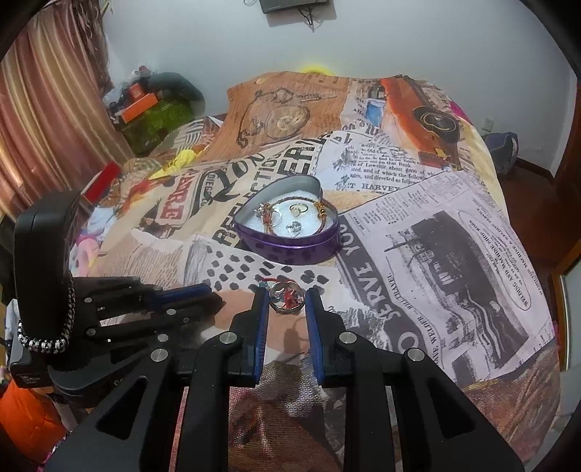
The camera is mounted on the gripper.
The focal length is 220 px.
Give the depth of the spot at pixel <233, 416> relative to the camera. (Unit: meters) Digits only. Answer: 0.102
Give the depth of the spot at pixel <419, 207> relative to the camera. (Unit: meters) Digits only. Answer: 0.214
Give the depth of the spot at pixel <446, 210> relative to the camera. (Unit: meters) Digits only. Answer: 0.199
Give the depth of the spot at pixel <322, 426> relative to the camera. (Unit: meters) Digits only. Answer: 0.092
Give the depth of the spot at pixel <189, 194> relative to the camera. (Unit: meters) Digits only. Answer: 0.331
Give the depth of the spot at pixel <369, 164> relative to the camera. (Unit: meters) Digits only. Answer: 0.271
